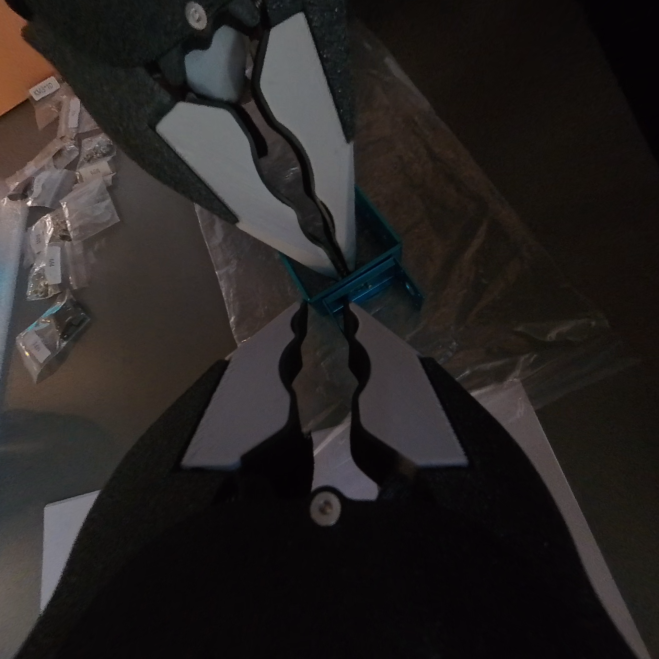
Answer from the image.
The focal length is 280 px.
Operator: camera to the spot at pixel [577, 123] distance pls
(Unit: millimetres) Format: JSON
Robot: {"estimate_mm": 157}
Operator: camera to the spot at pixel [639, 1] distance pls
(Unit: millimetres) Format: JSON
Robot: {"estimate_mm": 140}
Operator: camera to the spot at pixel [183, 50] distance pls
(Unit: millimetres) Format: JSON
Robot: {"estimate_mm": 93}
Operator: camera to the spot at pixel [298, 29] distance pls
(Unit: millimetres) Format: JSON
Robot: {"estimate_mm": 94}
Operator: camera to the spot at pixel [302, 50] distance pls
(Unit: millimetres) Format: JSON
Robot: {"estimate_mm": 97}
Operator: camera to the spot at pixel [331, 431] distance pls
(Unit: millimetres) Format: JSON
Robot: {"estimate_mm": 147}
